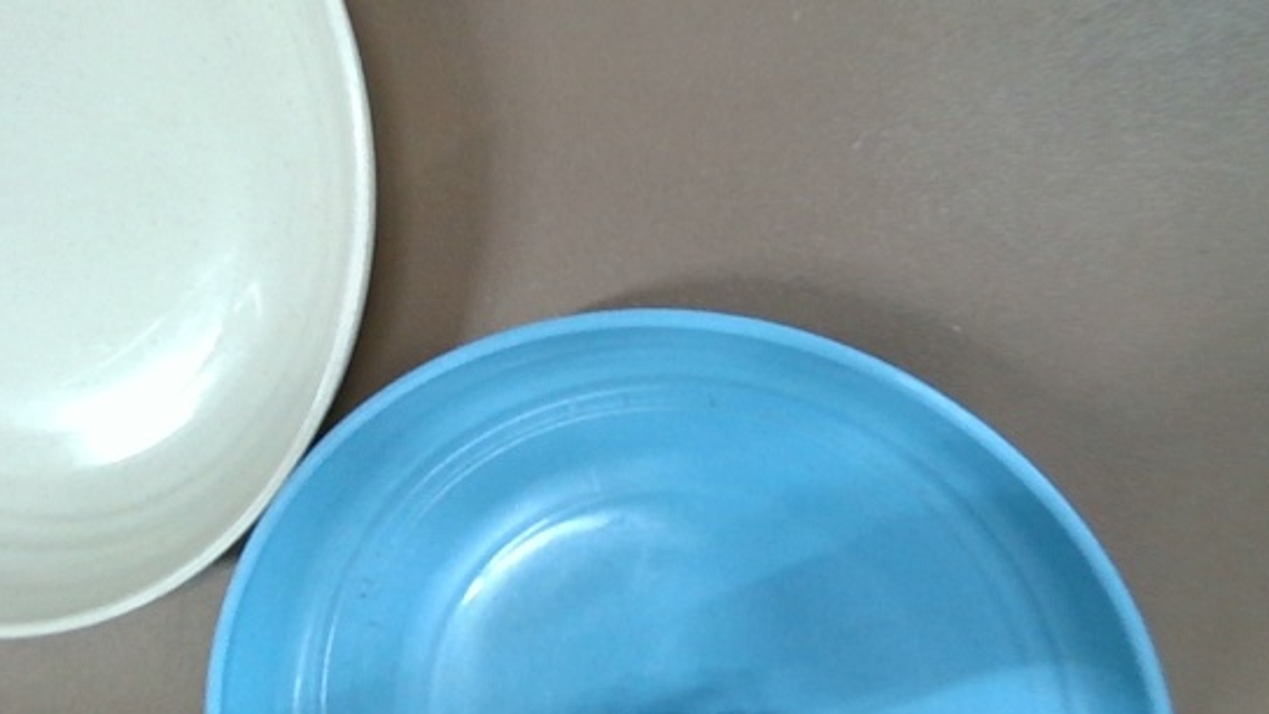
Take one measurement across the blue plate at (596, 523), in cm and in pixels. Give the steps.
Physical size ≈ 17.9 cm
Edge pixels: (235, 580), (1149, 644)
Apparent size = √((1149 − 235)² + (644 − 580)²) = 916 px
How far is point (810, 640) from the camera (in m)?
0.198
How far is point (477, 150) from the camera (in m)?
0.191
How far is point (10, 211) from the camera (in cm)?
20.5
